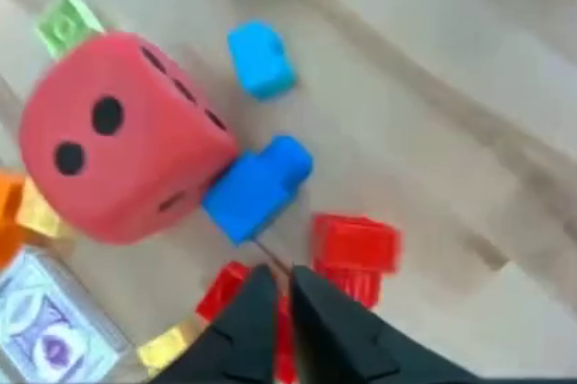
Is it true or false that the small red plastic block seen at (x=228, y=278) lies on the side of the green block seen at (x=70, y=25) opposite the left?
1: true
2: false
1: true
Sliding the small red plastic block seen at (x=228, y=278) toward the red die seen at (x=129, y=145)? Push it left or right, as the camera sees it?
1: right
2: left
2: left
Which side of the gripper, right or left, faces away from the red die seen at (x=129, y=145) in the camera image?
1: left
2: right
2: right
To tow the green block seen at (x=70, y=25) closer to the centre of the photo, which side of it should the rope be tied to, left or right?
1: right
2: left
1: right
